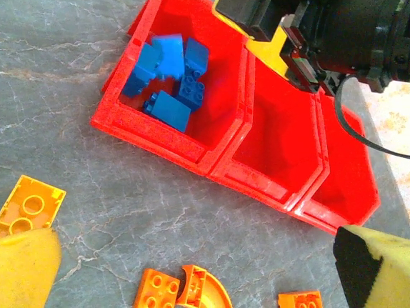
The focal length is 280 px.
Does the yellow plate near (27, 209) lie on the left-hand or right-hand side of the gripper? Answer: Left
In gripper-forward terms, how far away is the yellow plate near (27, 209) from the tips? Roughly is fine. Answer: Approximately 8 centimetres
